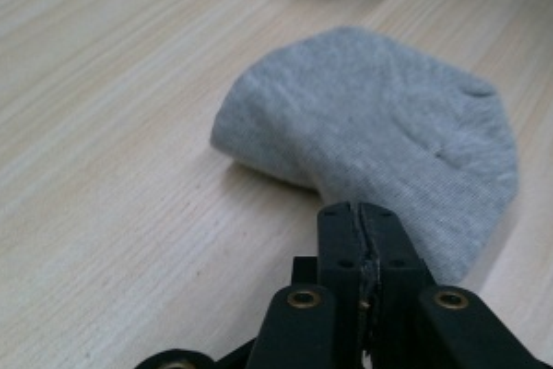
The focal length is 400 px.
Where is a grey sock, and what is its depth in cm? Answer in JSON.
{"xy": [351, 117], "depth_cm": 11.7}
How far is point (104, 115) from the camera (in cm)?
13.8
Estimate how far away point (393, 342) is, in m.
0.075
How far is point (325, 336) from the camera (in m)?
0.061
